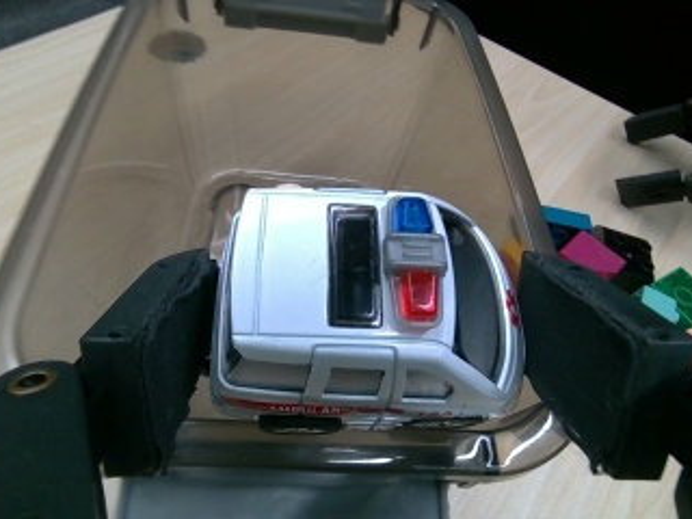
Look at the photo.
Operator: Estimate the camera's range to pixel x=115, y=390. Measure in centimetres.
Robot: About 6.5 cm from the camera.
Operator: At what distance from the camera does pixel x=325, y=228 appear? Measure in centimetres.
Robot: Maybe 9.2 cm.
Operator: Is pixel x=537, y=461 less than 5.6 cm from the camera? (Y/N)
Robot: N
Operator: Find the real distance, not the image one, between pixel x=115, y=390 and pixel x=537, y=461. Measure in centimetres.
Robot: My estimate is 9.9 cm.
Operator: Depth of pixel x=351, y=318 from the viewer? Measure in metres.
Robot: Roughly 0.082 m from the viewpoint.
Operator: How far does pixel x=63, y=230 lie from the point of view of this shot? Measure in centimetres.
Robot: Around 14.3 cm.
